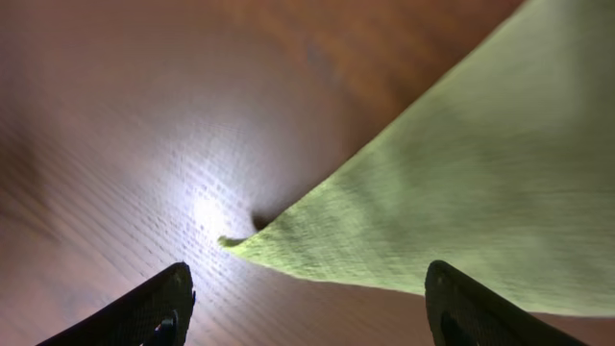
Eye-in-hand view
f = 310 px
Determine the axial distance between the fingertips and the cloth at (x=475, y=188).
Around 6.9 centimetres forward.

Lateral offset, tool tip to the cloth?
Roughly 8.7 centimetres right for the cloth.

